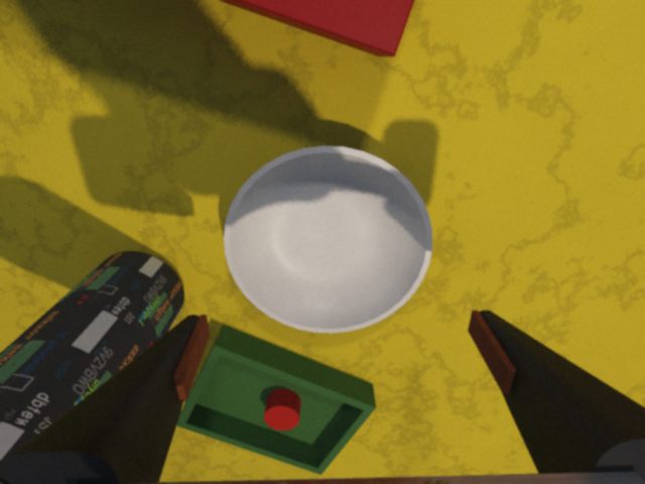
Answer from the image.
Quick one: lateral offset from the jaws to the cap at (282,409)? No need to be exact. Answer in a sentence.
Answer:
That's 3 cm left.
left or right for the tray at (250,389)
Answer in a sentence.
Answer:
I'd say left.
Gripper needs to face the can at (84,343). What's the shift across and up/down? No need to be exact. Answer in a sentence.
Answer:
10 cm left and 1 cm down should do it.
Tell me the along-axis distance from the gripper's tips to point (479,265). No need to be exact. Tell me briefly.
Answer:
Looks like 7 cm.
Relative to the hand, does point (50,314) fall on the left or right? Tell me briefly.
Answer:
Easy: left.
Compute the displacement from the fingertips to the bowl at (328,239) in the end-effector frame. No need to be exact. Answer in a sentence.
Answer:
The bowl at (328,239) is 0 cm left, 0 cm up and 7 cm forward.
